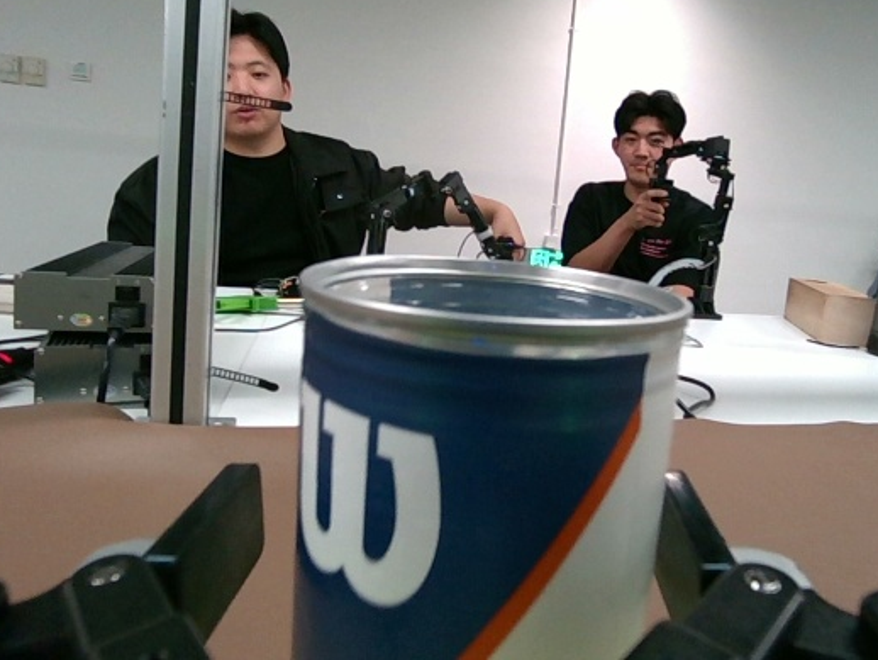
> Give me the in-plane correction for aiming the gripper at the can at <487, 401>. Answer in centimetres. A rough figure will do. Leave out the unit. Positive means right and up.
1, 5
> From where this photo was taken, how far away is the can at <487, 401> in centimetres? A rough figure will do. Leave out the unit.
10
